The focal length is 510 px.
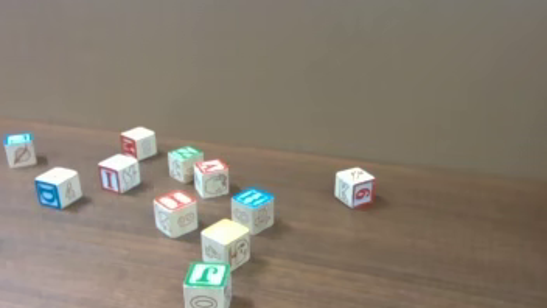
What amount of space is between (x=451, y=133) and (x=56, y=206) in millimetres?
441

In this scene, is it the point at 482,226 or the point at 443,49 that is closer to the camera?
the point at 482,226

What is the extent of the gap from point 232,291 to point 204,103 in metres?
0.33

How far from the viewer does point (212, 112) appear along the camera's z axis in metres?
0.67

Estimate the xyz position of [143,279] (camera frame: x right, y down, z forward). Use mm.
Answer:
(-104, 102, 411)

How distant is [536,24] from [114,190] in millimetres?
483

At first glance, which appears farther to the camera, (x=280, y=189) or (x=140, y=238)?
(x=280, y=189)

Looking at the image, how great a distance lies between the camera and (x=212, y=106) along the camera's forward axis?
66.5 cm

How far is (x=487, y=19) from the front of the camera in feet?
1.74

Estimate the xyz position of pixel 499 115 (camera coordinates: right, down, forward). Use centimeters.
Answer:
(25.9, -4.3, 56.5)

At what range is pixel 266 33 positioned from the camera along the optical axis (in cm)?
60.6

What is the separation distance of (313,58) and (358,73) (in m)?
0.06

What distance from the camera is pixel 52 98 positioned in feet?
2.40

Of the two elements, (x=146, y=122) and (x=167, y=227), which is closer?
(x=167, y=227)

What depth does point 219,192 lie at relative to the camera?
541mm

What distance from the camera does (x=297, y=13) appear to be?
58.7 cm

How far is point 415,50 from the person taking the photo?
0.56 meters

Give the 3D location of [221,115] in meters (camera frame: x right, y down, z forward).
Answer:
(-0.067, -0.049, 0.667)

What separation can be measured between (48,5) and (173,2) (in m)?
0.18

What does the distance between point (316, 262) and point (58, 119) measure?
0.49 metres

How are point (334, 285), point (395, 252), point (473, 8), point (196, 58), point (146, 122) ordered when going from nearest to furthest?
point (334, 285) → point (395, 252) → point (473, 8) → point (196, 58) → point (146, 122)

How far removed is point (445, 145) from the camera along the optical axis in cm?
59.6

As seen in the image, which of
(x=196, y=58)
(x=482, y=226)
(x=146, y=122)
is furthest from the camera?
(x=146, y=122)
